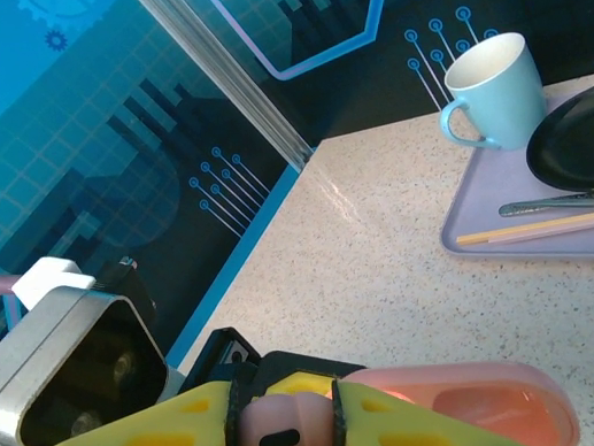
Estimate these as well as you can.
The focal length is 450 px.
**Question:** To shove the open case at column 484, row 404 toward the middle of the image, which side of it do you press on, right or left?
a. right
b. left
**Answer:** a

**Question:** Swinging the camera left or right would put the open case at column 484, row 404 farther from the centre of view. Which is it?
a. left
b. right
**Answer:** a

